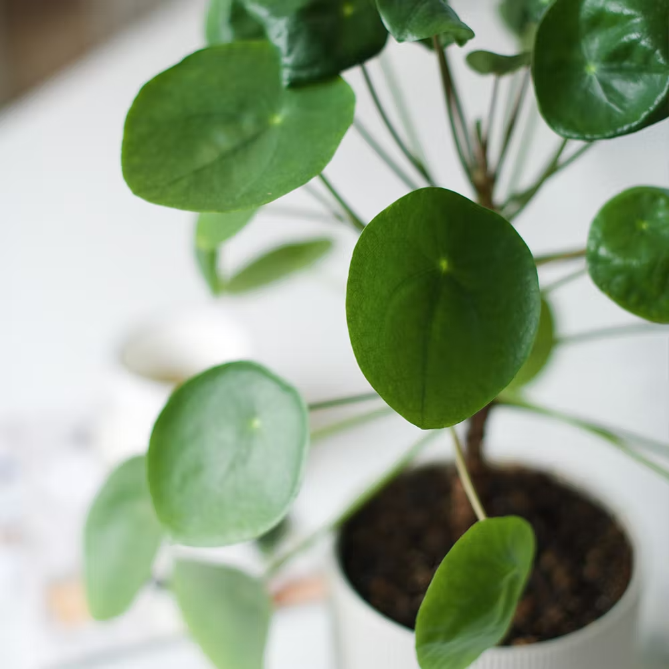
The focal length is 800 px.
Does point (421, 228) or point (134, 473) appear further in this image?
point (134, 473)

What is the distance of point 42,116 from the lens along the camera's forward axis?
1357mm

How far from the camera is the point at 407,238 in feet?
1.11

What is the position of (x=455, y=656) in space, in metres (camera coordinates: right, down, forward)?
(0.06, 0.16, 0.39)

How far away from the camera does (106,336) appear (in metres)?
1.08

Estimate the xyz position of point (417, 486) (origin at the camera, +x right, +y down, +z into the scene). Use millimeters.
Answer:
(69, 127, 667)

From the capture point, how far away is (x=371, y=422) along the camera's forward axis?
0.97m

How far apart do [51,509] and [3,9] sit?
276 cm

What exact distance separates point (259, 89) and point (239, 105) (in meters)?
0.01

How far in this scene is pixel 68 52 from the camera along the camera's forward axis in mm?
2822

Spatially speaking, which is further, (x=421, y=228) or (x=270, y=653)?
(x=270, y=653)

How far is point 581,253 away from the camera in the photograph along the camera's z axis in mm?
462

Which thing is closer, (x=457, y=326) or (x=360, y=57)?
(x=457, y=326)

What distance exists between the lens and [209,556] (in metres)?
0.79

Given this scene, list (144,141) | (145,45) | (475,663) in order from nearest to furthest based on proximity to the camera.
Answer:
(144,141) < (475,663) < (145,45)

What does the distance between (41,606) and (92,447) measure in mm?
188

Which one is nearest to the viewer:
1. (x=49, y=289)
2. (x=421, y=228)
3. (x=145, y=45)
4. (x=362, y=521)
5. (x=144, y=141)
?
(x=421, y=228)

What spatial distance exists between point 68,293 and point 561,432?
27.6 inches

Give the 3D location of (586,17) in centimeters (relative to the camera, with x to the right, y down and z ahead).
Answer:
(12, -16, 39)

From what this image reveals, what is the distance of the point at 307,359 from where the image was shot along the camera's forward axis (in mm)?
1040

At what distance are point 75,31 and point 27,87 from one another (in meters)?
0.45

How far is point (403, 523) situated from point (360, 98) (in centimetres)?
43

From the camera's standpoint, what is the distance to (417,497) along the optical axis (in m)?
0.66
